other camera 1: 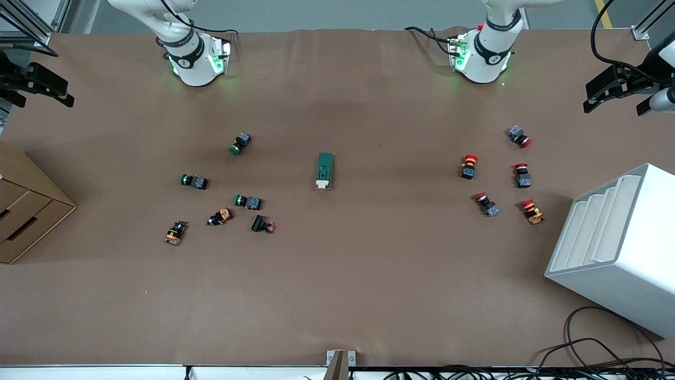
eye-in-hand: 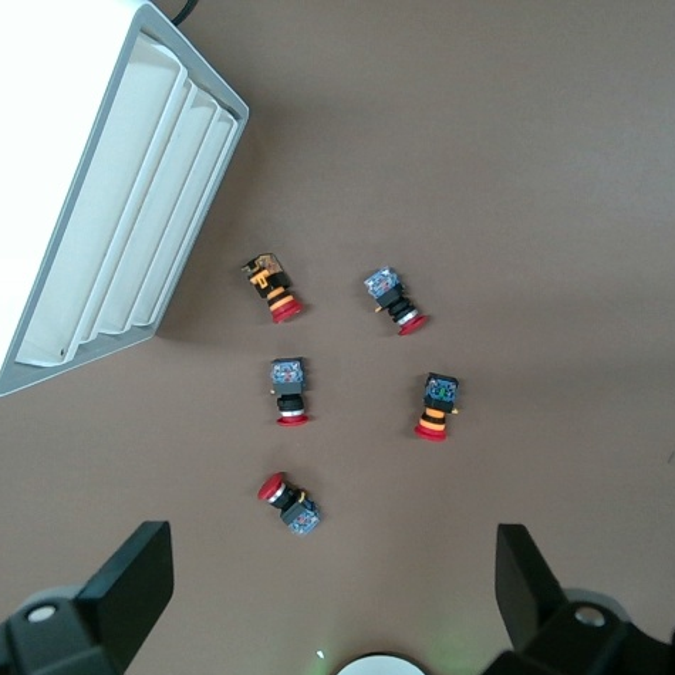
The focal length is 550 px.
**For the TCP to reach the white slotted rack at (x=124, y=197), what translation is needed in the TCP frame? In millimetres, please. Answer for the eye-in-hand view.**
left: 180 mm; up: 154 mm; forward: 276 mm

